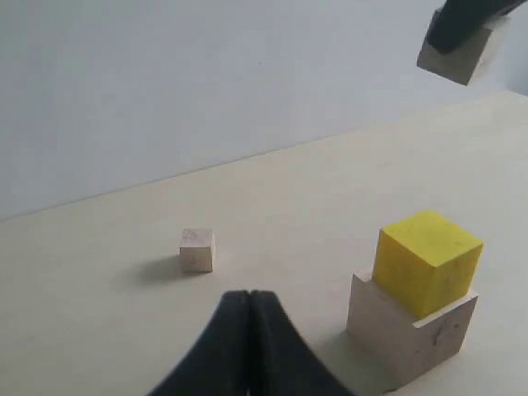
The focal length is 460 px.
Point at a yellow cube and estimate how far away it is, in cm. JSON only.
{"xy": [427, 256], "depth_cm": 37.3}
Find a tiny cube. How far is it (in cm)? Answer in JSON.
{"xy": [197, 242], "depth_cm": 55.8}
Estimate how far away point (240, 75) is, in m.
0.734
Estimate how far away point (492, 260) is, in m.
0.575
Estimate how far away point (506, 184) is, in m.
0.719
